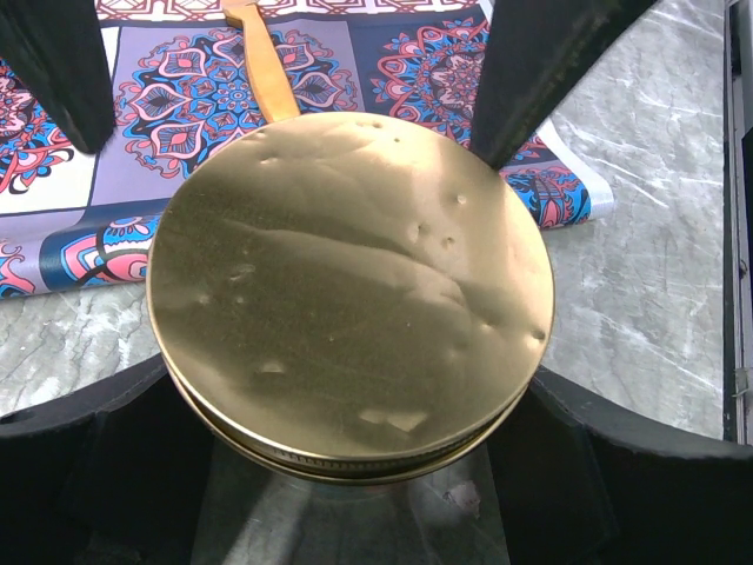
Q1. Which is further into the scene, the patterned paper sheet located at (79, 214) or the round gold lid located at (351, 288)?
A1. patterned paper sheet

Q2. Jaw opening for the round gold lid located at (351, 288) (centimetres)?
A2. 7.8

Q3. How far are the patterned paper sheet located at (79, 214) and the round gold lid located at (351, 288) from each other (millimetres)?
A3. 142

